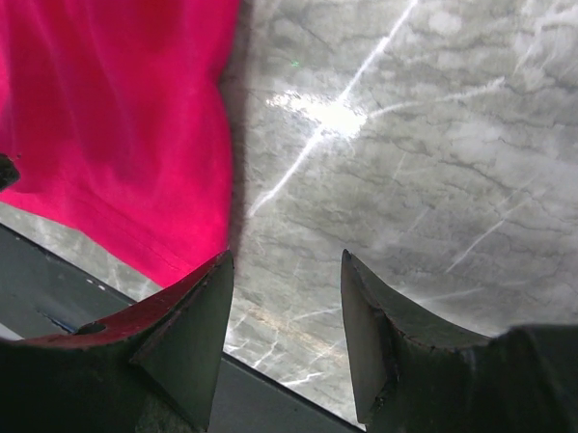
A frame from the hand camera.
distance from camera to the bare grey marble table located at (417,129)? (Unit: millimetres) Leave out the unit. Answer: 138
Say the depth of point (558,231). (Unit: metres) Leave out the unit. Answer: 0.131
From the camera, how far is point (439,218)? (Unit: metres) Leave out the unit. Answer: 0.147
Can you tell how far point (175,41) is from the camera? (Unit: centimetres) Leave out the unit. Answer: 15.8
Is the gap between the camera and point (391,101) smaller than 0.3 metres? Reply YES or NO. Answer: YES
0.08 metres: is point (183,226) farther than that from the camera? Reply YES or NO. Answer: YES
